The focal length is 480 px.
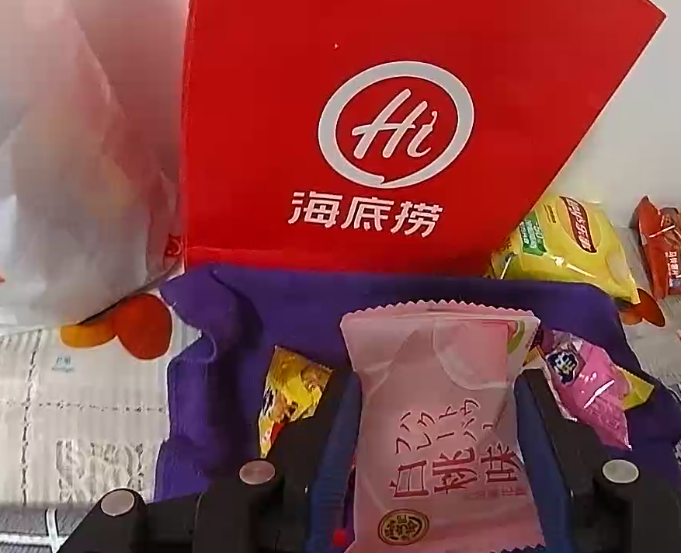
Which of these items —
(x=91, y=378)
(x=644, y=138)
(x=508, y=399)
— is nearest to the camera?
(x=508, y=399)

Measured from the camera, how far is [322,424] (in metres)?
0.093

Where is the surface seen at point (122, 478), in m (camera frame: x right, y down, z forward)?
(-0.132, 0.116, 0.241)

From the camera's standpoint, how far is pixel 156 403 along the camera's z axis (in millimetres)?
278

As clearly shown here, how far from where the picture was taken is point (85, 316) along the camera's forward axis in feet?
0.954

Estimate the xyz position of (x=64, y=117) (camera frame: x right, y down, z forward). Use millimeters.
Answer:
(-137, -73, 194)

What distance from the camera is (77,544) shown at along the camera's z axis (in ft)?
0.199

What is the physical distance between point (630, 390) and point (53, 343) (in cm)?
41.3

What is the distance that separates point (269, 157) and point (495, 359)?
17.6cm

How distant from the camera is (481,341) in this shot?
11.6 cm

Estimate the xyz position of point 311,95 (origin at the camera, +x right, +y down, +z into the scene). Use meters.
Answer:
(-0.016, -0.087, 0.219)

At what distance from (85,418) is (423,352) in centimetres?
23.9

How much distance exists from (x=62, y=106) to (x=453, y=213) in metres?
0.238

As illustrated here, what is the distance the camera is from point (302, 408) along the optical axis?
0.236 metres

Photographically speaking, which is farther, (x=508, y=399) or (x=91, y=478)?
(x=91, y=478)

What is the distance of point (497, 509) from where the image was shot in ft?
0.326

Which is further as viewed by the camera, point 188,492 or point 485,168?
point 485,168

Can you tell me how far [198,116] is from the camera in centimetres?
21.7

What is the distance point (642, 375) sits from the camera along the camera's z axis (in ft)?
1.079

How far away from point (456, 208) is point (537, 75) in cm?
10.3

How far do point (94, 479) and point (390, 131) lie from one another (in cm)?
25.9

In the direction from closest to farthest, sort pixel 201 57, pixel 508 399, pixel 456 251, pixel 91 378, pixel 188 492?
pixel 508 399
pixel 201 57
pixel 188 492
pixel 91 378
pixel 456 251

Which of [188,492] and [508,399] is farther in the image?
[188,492]
